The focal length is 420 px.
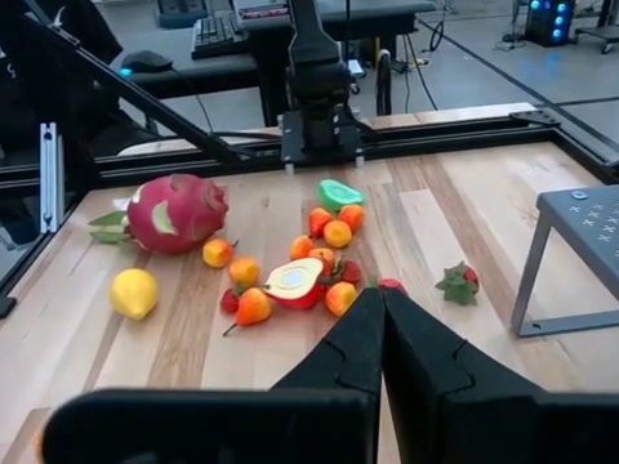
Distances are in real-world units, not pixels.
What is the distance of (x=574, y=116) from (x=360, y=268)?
3104 mm

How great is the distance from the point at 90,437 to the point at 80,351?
1.363ft

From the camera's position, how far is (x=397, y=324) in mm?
80

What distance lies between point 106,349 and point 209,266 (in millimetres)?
130

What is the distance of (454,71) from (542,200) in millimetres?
4083

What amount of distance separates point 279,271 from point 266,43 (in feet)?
2.38

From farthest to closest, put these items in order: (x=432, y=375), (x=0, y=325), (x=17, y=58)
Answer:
1. (x=17, y=58)
2. (x=0, y=325)
3. (x=432, y=375)

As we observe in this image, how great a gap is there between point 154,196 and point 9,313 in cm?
18.6

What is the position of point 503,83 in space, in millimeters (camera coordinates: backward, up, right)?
(-3473, 1279, 1665)

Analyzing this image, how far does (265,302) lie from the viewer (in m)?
0.39

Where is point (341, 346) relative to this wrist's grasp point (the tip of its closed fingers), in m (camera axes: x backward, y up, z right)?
(0.037, 0.000, -0.014)

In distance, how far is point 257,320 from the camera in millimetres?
390

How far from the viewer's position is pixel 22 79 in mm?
565

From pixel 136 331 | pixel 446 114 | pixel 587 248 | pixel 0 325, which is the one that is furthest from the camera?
pixel 446 114

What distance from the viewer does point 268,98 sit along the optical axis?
1.05 m

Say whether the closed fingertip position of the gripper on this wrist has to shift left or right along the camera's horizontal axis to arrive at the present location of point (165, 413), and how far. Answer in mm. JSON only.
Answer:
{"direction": "left", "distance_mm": 31}

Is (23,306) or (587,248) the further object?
(23,306)

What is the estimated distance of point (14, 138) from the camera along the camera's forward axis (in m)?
1.11

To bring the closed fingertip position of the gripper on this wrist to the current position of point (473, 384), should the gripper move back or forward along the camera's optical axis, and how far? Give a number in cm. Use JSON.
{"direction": "back", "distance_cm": 5.1}

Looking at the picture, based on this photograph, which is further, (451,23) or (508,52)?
(451,23)

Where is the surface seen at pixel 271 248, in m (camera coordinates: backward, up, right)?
(-0.492, -0.019, -0.043)

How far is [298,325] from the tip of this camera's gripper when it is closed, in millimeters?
290

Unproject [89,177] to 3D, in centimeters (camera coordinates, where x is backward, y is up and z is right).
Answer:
(-65.2, 8.2, -32.8)

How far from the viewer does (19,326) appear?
0.43 metres

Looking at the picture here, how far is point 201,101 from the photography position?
3.382ft

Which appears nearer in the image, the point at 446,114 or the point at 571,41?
the point at 446,114

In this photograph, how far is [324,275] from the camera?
404 millimetres
